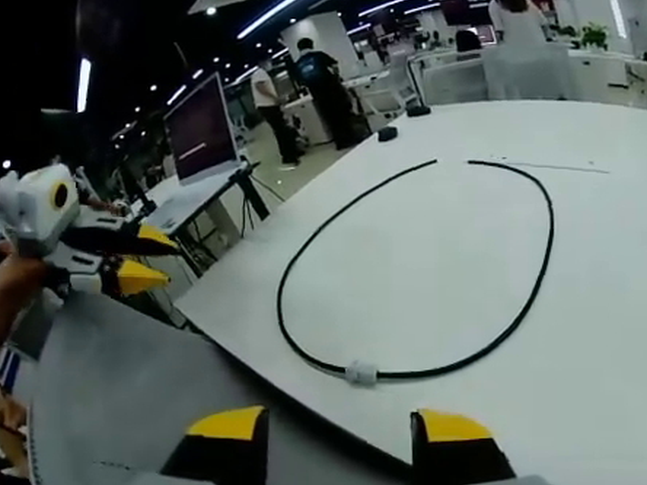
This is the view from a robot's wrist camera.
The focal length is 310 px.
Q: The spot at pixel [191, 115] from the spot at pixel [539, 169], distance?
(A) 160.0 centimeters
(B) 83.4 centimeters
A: B
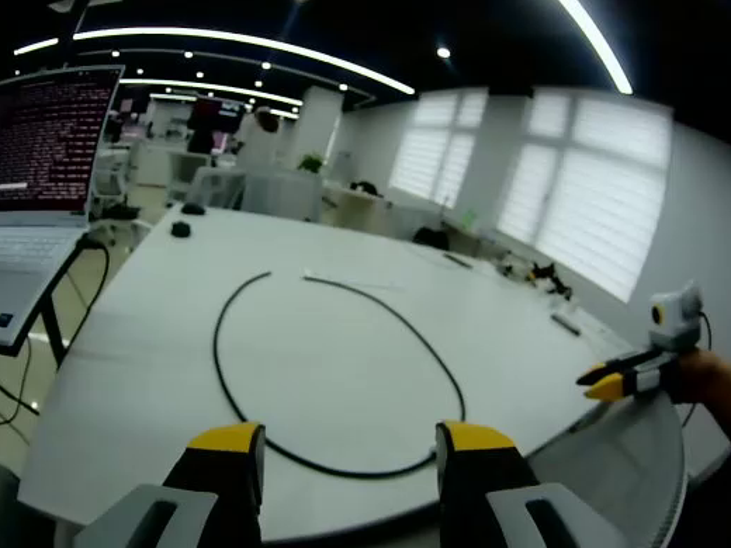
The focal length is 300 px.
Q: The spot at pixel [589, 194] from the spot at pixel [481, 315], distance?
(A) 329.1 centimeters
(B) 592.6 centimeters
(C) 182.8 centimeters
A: C
